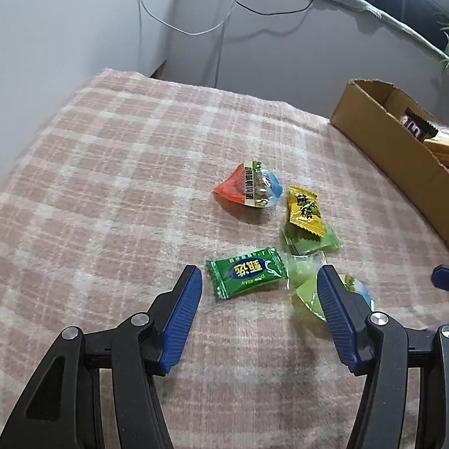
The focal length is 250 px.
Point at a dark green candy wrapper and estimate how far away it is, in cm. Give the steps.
Location: (247, 273)
Opposite edges: (212, 281), (283, 262)
Apparent size = sqrt((283 - 212)**2 + (281 - 262)**2) = 73 px
True size ~ 4.5 cm
Depth = focal length * true size / apparent size = 250 * 4.5 / 73 = 15.4 cm
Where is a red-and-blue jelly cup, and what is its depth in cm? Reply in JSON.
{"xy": [249, 185], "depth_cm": 17.7}
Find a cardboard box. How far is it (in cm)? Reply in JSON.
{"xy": [420, 175], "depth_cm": 23.3}
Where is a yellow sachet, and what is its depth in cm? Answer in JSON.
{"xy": [305, 212], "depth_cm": 18.5}
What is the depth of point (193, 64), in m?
0.611
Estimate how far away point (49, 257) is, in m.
0.112
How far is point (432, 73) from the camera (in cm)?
58.2
